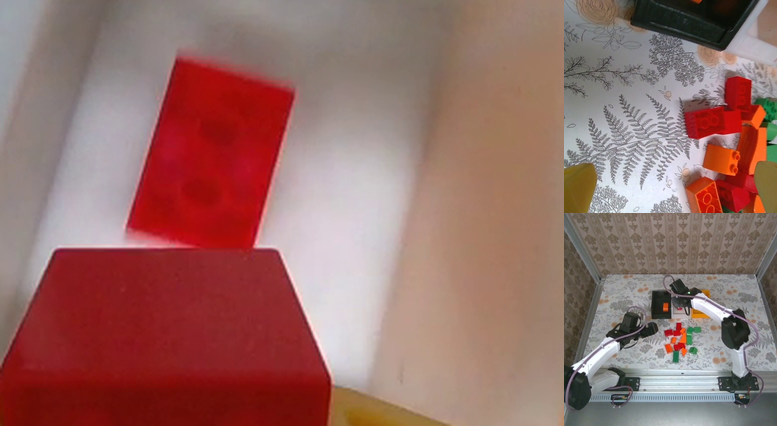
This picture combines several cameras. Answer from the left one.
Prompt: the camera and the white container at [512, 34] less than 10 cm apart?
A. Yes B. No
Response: B.

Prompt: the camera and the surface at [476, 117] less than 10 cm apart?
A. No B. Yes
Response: A.

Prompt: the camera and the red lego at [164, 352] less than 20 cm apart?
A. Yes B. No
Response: A.

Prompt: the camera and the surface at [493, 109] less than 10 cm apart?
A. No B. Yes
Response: A.

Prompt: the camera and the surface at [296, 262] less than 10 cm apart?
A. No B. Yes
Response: A.

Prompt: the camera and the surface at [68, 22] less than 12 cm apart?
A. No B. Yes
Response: A.

